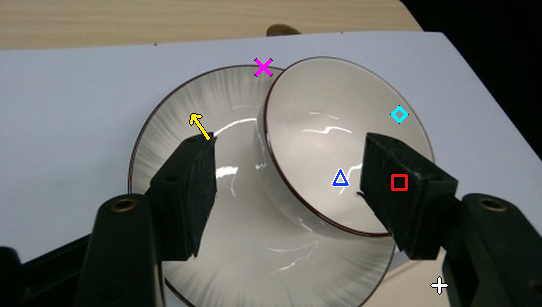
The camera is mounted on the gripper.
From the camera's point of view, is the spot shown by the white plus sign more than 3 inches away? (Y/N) Y
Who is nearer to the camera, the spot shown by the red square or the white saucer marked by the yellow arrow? the spot shown by the red square
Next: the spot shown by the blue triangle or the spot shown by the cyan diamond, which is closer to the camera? the spot shown by the cyan diamond
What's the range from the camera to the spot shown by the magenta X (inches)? approx. 8.6 inches
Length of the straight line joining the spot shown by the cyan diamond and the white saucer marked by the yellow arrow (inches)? approx. 5.7 inches
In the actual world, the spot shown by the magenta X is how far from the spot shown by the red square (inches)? approx. 6.3 inches
